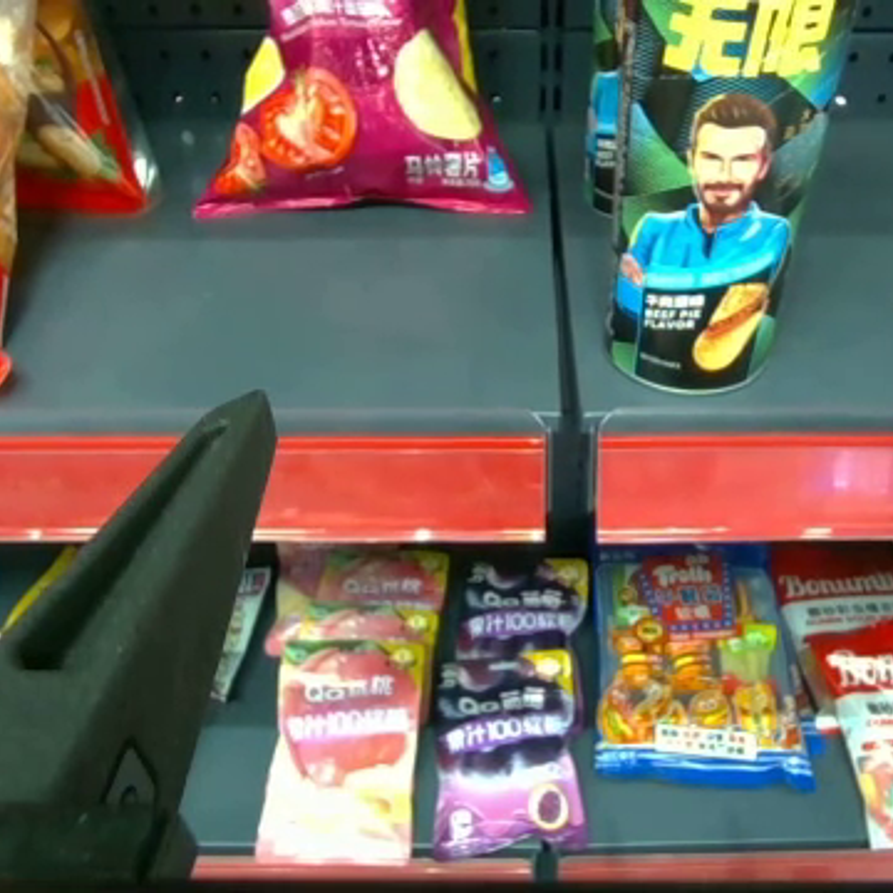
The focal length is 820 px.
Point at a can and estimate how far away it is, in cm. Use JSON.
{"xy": [728, 60], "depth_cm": 22.5}
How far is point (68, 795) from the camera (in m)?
0.066
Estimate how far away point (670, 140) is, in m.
0.246
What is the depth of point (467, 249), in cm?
38.3
